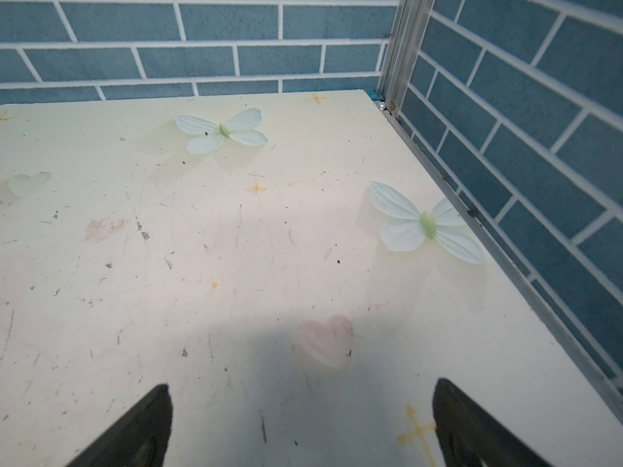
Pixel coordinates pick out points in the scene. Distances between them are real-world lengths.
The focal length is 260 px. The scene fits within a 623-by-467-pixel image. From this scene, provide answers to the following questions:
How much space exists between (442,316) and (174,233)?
213mm

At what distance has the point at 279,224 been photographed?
0.227 m

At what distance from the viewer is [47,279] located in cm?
17.3

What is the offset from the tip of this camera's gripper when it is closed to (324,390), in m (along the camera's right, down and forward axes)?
(0.015, 0.035, 0.060)

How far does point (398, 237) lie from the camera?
232 mm

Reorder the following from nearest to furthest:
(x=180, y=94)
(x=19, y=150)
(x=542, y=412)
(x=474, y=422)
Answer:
1. (x=474, y=422)
2. (x=542, y=412)
3. (x=19, y=150)
4. (x=180, y=94)

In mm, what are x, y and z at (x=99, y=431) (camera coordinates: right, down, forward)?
(-110, 96, 128)

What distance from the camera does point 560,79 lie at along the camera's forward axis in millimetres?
231

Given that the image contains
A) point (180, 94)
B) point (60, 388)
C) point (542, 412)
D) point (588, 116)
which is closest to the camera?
point (60, 388)

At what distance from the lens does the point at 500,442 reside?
6.9cm

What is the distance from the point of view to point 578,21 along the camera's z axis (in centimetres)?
21.6

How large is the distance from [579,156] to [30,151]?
1.659ft

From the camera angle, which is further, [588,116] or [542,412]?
[588,116]

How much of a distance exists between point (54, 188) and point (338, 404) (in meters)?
0.293

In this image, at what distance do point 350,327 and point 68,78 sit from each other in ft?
1.454

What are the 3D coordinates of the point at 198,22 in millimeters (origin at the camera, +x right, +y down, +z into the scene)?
(-143, -248, 322)

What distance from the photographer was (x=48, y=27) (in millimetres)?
282

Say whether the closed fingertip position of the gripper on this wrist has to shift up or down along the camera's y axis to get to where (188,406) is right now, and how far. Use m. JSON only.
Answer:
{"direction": "down", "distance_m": 0.038}

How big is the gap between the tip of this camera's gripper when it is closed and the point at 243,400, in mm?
70

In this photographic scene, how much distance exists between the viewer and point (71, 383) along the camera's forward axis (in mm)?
138

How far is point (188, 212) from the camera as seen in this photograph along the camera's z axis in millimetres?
224

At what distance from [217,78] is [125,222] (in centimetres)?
25.7

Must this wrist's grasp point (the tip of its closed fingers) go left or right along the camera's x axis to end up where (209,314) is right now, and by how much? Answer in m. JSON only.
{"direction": "left", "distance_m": 0.061}

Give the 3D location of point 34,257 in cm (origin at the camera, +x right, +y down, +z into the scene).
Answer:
(-20.8, 1.7, 18.2)

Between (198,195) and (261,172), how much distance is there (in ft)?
0.216

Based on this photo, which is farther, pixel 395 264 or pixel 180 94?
pixel 180 94

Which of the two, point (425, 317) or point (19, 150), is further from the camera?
point (19, 150)
